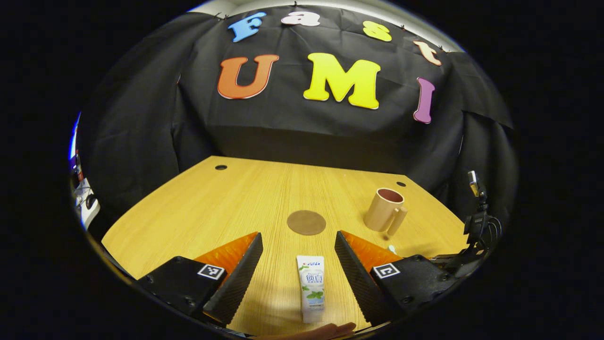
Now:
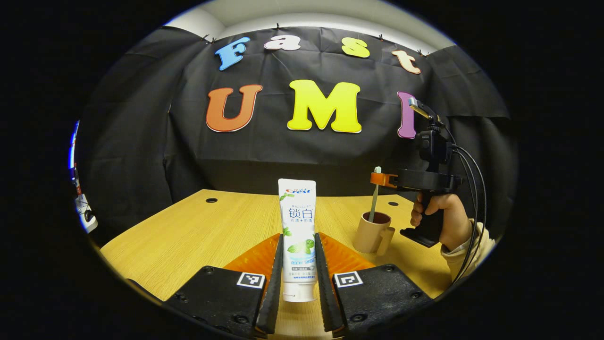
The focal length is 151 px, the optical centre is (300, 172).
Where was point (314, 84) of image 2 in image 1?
[333, 58]
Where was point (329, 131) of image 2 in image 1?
[346, 104]
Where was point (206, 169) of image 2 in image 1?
[216, 135]
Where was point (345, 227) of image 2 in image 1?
[356, 201]
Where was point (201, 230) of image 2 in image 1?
[211, 198]
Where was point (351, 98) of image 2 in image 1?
[371, 75]
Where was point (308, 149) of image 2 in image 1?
[323, 119]
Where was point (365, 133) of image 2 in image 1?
[382, 111]
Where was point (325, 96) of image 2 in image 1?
[345, 70]
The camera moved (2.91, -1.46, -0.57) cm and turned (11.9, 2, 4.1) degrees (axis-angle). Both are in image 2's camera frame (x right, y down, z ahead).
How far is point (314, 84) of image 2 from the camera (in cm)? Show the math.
Same point in image 1: (333, 58)
Lens distortion: too large to triangulate
Estimated depth ≈ 60.6 cm
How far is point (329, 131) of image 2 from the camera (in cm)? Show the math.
Same point in image 1: (346, 104)
Lens distortion: too large to triangulate
Estimated depth ≈ 65.4 cm
